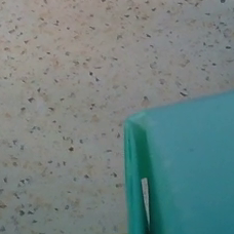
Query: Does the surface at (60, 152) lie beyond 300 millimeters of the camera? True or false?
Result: false
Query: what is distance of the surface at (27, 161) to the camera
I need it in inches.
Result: 8.5 inches
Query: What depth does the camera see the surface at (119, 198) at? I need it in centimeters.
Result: 20.3 centimeters
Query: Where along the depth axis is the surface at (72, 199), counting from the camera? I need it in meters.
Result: 0.206 meters
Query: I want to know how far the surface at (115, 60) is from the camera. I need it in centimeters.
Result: 23.3 centimeters
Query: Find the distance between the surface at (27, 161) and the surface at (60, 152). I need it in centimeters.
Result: 1.8 centimeters
